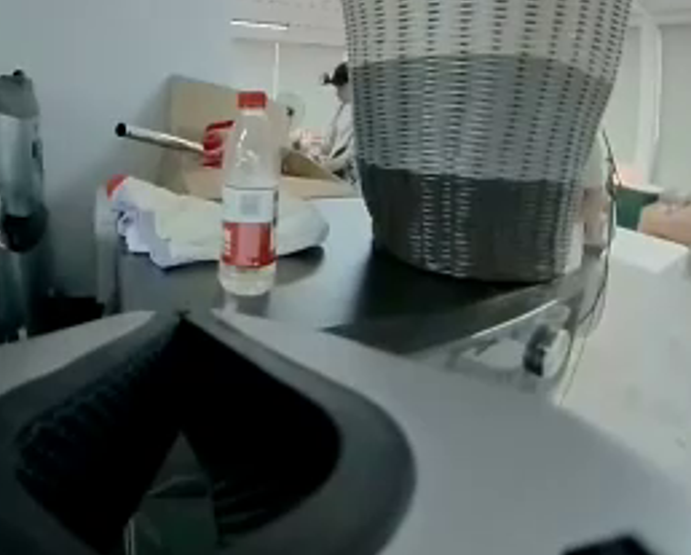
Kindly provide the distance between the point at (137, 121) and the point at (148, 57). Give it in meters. ~0.29 m
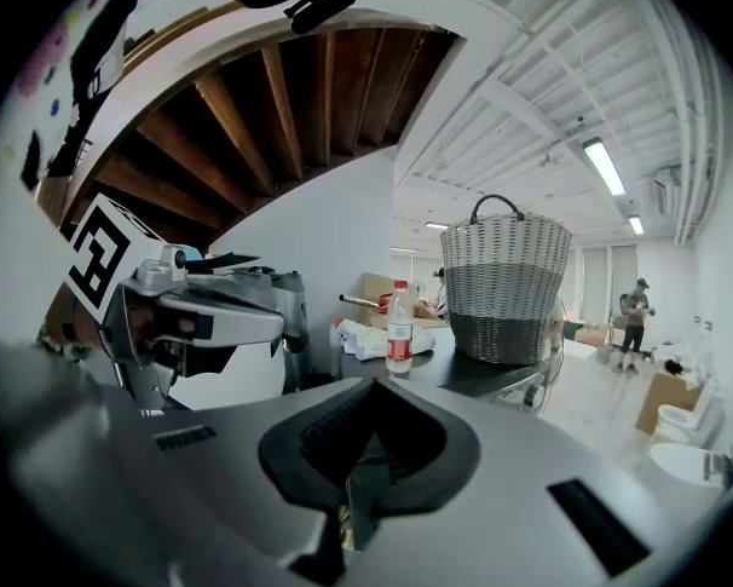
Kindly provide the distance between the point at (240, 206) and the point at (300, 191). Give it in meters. ~0.56 m
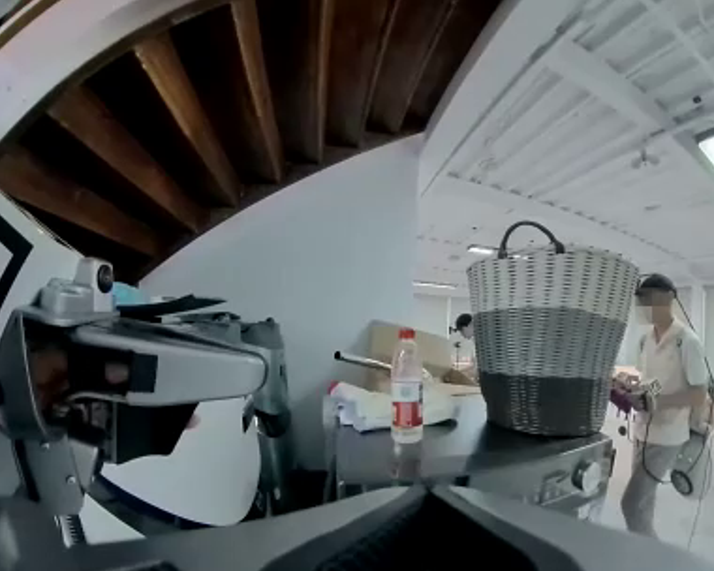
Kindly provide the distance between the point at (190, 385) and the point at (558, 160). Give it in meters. ~2.93 m
